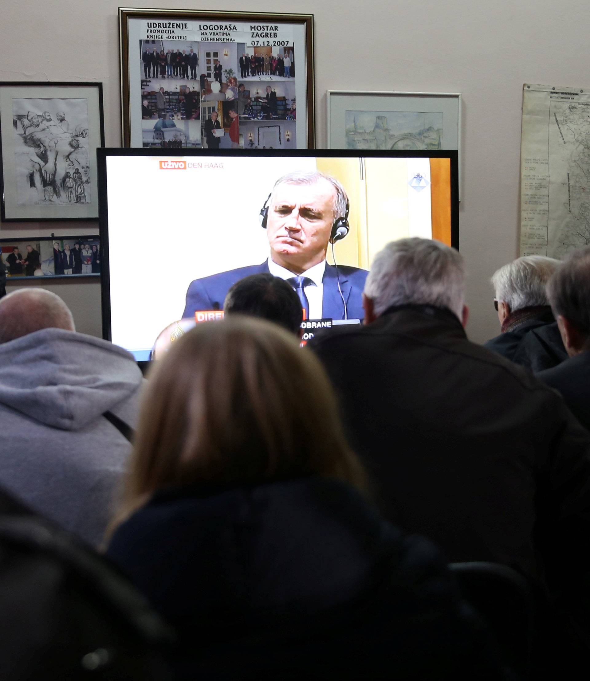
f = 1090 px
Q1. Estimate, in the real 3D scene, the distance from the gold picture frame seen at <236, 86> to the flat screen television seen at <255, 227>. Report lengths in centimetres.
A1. about 43.6cm

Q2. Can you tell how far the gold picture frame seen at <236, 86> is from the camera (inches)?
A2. about 127.3in

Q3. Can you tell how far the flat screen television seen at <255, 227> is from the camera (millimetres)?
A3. about 3155mm

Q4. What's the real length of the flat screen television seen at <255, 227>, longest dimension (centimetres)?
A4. about 103.3cm

